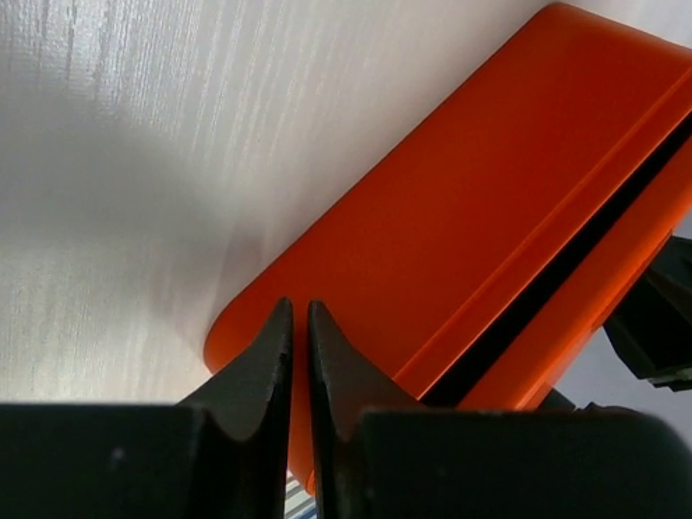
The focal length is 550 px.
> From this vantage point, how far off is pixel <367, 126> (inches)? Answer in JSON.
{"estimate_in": 6.3}
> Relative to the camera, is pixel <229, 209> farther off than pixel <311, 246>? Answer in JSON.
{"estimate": false}
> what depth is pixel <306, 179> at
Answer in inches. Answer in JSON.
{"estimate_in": 6.0}
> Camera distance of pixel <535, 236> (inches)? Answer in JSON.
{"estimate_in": 5.9}
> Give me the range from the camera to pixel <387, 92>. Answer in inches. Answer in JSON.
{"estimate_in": 6.2}
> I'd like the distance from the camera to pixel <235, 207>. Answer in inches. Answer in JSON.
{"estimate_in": 5.5}
